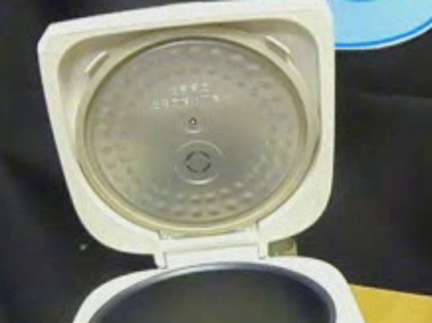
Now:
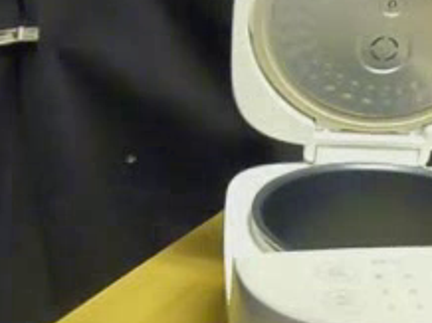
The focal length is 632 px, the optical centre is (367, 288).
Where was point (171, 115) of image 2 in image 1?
hidden
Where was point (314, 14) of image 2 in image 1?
[127, 141]
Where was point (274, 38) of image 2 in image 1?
[99, 167]
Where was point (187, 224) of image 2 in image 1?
hidden
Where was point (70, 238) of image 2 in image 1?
[39, 320]
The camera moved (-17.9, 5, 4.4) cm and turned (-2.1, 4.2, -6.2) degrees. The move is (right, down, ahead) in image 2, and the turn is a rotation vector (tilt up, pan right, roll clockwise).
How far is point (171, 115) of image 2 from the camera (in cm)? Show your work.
Same point in image 1: hidden, so can't triangulate
Depth by eye ~ 82.8 cm
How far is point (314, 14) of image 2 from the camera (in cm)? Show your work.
Same point in image 1: (127, 141)
Lens distortion: too large to triangulate
Depth by eye ~ 42.7 cm
